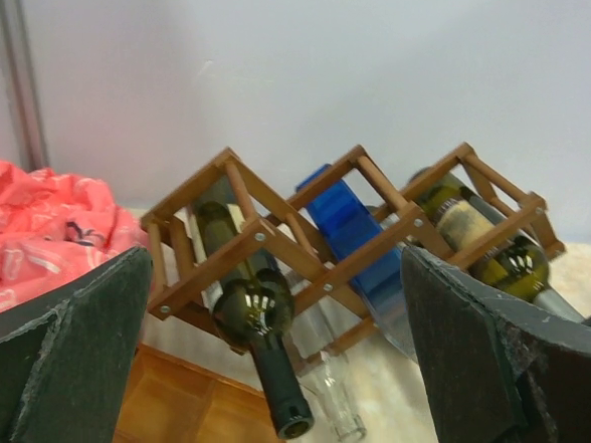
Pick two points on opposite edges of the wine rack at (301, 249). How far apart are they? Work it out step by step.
Actual span ≈ 21.9 cm
Opposite edges: (350, 150), (354, 343)
Span in the image = √((354 − 350)² + (343 − 150)²) = 193 px
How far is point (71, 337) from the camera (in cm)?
9.1
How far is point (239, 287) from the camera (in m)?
0.374
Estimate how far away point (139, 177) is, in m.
0.729
